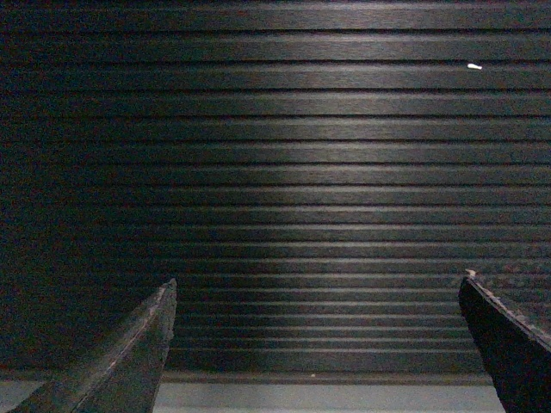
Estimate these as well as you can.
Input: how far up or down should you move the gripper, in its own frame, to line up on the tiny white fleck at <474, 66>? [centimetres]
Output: 3.2 centimetres up
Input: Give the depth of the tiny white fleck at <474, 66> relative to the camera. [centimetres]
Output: around 29.0 centimetres
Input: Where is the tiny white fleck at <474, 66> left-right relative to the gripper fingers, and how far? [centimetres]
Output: 14.8 centimetres to the right
